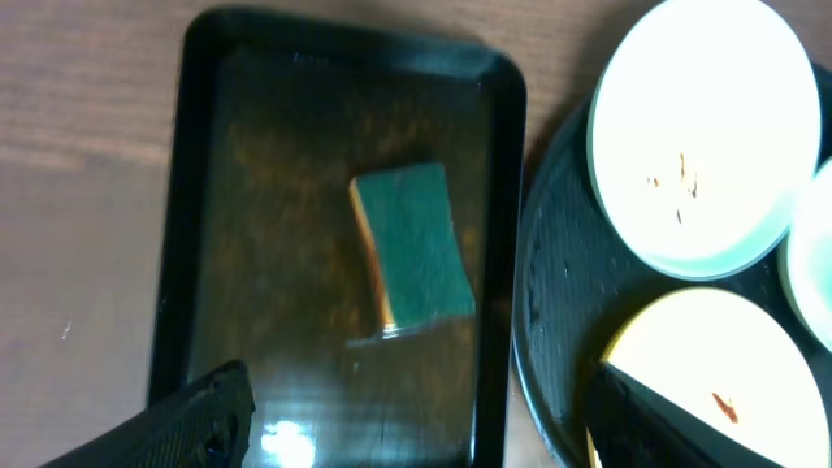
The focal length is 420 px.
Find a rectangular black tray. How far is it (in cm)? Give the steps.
Location: (319, 103)
Endpoints: (165, 229), (512, 262)
Size in the image = sqrt((512 - 165)^2 + (262 - 229)^2) = 349 px
True size ≈ 19.6 cm
Depth = focal length * true size / size in the image = 420 * 19.6 / 349 = 23.6 cm
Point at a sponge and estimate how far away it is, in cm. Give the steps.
Location: (399, 195)
Endpoints: (393, 169), (431, 322)
Size in the image = sqrt((431 - 393)^2 + (322 - 169)^2) = 158 px
True size ≈ 8.9 cm
Depth = focal length * true size / size in the image = 420 * 8.9 / 158 = 23.7 cm
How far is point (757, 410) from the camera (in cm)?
29.7
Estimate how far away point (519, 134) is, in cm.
25.8
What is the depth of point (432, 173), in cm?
24.4
